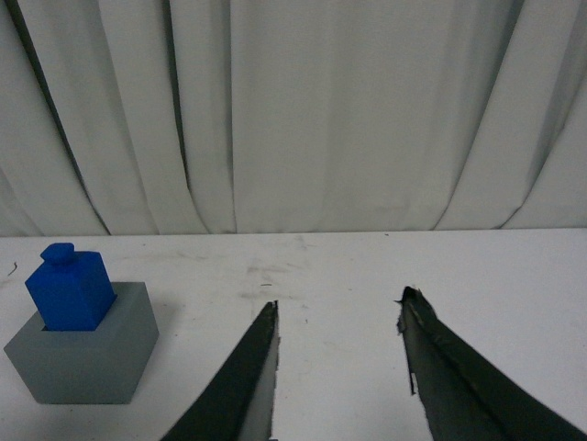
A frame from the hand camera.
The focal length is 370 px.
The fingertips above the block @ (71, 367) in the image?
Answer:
yes
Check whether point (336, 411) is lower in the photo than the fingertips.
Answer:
yes
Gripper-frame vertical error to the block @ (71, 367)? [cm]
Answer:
20.1 cm down
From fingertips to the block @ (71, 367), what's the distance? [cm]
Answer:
31.9 cm
